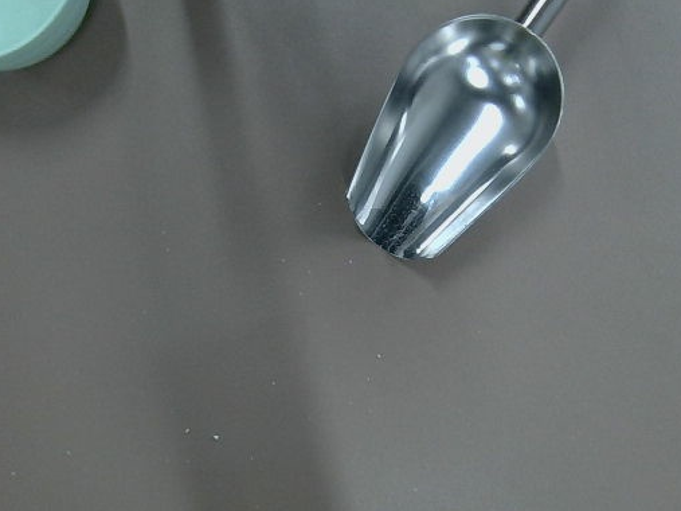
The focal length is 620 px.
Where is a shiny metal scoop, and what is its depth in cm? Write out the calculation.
Location: (470, 113)
Opposite edges: (400, 71), (545, 144)
Size in pixels = sqrt((545 - 400)^2 + (144 - 71)^2) = 162 px
Real size: about 9.6 cm
Distance from the camera = focal length * real size / size in pixels = 620 * 9.6 / 162 = 36.7 cm
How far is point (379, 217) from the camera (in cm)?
38.6
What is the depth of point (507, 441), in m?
0.39
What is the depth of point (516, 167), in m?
0.37
